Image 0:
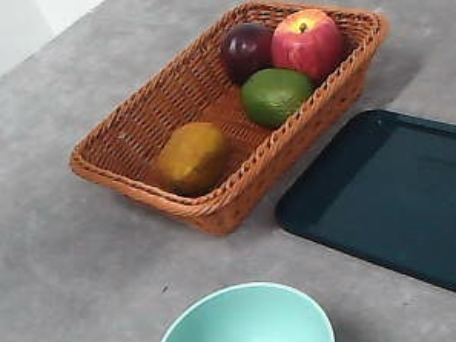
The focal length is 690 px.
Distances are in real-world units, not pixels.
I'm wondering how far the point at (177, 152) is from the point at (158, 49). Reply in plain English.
Roughly 304 millimetres.

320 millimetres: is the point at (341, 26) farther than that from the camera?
Yes.

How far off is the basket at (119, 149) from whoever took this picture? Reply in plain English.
Approximately 678 millimetres.

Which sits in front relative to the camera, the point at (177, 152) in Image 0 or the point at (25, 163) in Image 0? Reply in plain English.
The nearer one is the point at (177, 152) in Image 0.

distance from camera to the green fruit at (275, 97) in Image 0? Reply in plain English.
640 millimetres or so.

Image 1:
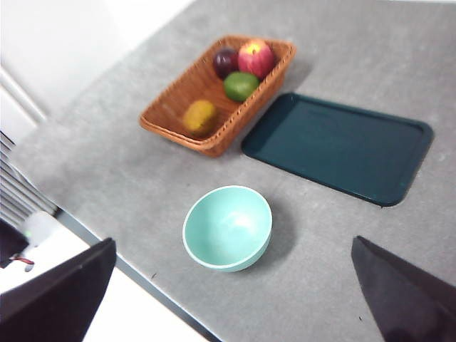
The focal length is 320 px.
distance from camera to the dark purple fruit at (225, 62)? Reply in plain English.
That's 637 millimetres.

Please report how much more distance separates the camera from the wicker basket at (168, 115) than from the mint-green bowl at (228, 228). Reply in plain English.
176 millimetres farther.

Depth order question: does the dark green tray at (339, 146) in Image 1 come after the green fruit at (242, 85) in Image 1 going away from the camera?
No.

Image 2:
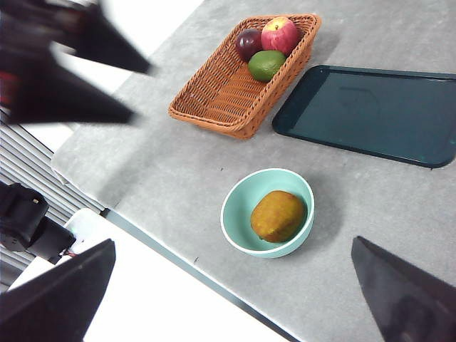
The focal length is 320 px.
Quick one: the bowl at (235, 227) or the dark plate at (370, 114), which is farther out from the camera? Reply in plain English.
The dark plate, I'd say.

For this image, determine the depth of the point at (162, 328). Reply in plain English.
The camera is 417 millimetres from the point at (162, 328).

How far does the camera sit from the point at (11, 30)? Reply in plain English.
It's roughly 184 millimetres from the lens.

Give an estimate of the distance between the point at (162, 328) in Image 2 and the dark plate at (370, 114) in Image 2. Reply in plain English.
It's about 419 millimetres.

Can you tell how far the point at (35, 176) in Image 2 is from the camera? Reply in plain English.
1432 millimetres or so.

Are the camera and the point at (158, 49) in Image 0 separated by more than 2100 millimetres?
No.

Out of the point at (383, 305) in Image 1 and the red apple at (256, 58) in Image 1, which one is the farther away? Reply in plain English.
Looks like the red apple at (256, 58) in Image 1.

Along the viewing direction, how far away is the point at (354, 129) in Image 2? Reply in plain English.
Roughly 477 millimetres from the viewpoint.

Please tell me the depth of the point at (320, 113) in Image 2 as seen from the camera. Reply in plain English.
About 523 millimetres from the camera.

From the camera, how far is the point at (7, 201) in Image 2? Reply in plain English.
About 453 millimetres.

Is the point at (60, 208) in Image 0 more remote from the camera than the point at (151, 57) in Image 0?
No.

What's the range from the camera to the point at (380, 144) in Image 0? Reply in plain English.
626 millimetres or so.

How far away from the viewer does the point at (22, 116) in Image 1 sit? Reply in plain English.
That's 1377 millimetres.

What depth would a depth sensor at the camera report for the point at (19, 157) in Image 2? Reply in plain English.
1355 millimetres or so.

